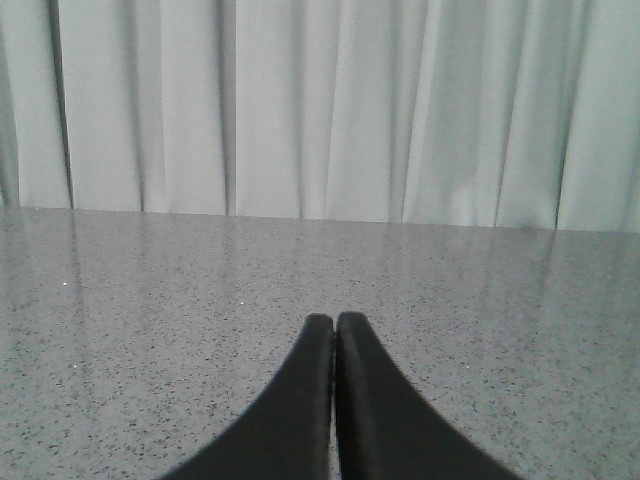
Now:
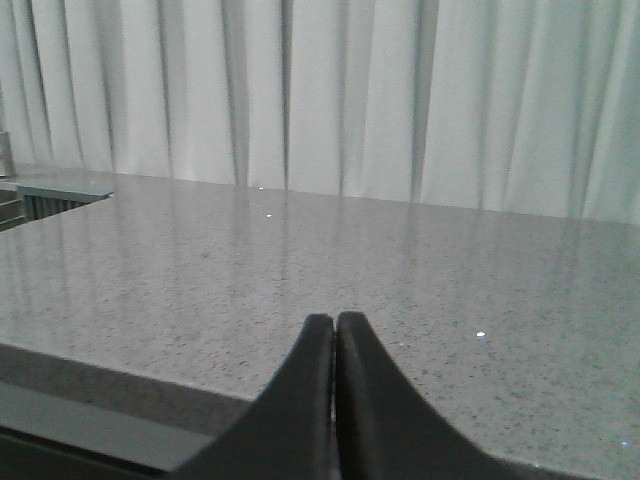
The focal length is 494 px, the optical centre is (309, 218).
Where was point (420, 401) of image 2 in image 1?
on the gripper
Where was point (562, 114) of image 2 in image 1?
[375, 112]
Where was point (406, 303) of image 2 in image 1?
[157, 381]
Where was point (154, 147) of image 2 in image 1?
out of view
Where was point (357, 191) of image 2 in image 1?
[161, 207]
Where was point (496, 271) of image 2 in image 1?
[296, 307]
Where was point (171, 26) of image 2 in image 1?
out of view
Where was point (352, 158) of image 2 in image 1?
[151, 167]
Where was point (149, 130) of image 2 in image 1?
out of view
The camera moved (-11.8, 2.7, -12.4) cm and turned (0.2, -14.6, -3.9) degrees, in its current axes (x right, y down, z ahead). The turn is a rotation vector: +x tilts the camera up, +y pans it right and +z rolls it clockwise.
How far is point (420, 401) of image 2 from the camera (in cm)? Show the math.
Same point in image 1: it moves with the camera, so can't triangulate
Depth: about 8.1 cm
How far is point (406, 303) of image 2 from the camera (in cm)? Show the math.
Same point in image 1: (157, 381)
Lens distortion: small
Corrected for the turn = (157, 381) rotated by (-0.2, 14.6, 3.9) degrees = (277, 369)
Parallax in x = 277 - 406 = -129 px
Pixels from centre = 277 - 309 = -32 px
Depth = (focal length * move right - pixels from centre * move ahead) / parallax = (494 * (-11.8) - (-32) * (-12.4)) / (-129) = (-5829.2 - 396.8) / (-129) = -6226 / (-129) = 48.3 cm
